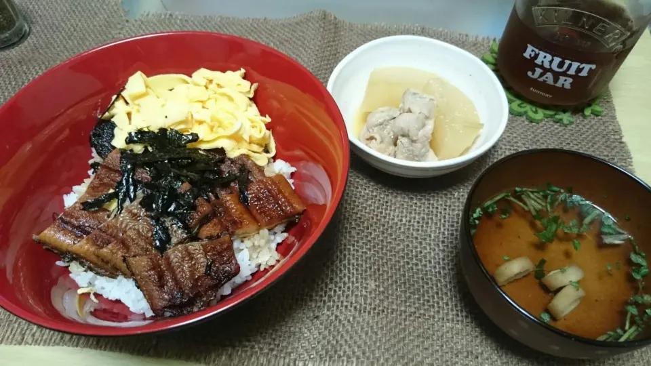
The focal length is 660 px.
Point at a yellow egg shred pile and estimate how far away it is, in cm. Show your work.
Position in the image: (194, 112)
Endpoints: (113, 98), (268, 123)
Apparent size = √((268 - 113)² + (123 - 98)²) = 157 px
Real size ≈ 9.5 cm
Distance from the camera = focal length × real size / apparent size = 660 × 9.5 / 157 = 39.9 cm
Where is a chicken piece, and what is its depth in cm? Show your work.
Position in the image: (403, 128)
Endpoints: (368, 146), (433, 112)
Apparent size = √((433 - 368)² + (146 - 112)²) = 73 px
Real size ≈ 4.7 cm
Distance from the camera = focal length × real size / apparent size = 660 × 4.7 / 73 = 42.5 cm
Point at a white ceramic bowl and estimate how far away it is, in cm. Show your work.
Position in the image: (430, 62)
Endpoints: (330, 74), (508, 115)
Apparent size = √((508 - 330)² + (115 - 74)²) = 183 px
Real size ≈ 12.8 cm
Distance from the camera = focal length × real size / apparent size = 660 × 12.8 / 183 = 46.2 cm
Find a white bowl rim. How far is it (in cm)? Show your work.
Position in the image: (426, 163)
Endpoints: (340, 62), (497, 140)
Apparent size = √((497 - 340)² + (140 - 62)²) = 175 px
Real size ≈ 10.9 cm
Distance from the camera = focal length × real size / apparent size = 660 × 10.9 / 175 = 41.1 cm
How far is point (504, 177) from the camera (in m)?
0.38
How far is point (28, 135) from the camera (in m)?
0.37
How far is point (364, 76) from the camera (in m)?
0.47
